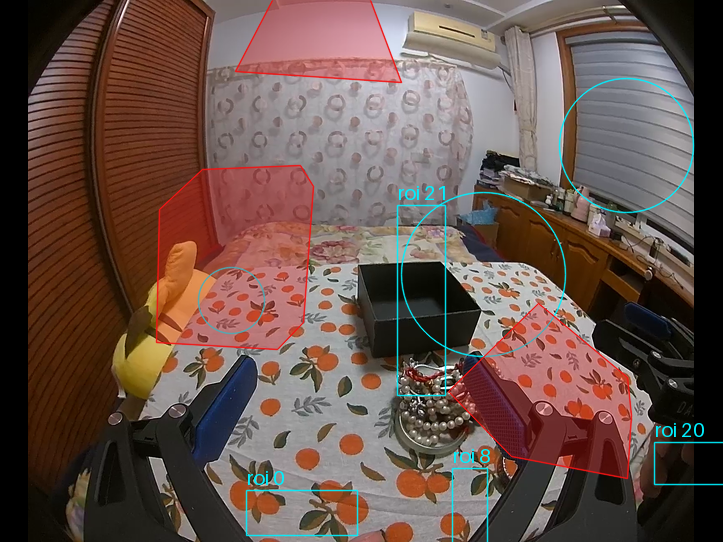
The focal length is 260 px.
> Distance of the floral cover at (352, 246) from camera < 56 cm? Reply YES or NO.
NO
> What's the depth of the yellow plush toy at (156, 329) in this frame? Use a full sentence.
From the lens, the yellow plush toy at (156, 329) is about 41.1 cm away.
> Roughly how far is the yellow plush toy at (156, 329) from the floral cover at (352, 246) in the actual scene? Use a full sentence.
The Euclidean distance from the yellow plush toy at (156, 329) to the floral cover at (352, 246) measures 101.4 cm.
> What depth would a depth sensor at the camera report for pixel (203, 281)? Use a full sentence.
Pixel (203, 281) sits 57.8 cm from the camera.
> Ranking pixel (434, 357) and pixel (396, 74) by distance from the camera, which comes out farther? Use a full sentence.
Depth comparison of pixel (434, 357) and pixel (396, 74): the farther is pixel (396, 74).
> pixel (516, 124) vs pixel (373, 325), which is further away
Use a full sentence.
Comparing how far pixel (516, 124) and pixel (373, 325) are from the camera, the farther is pixel (516, 124).
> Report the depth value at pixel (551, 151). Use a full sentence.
Pixel (551, 151) is at a depth of 146.7 cm.
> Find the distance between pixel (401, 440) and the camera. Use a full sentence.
The distance between the lens and pixel (401, 440) is 19.7 cm.
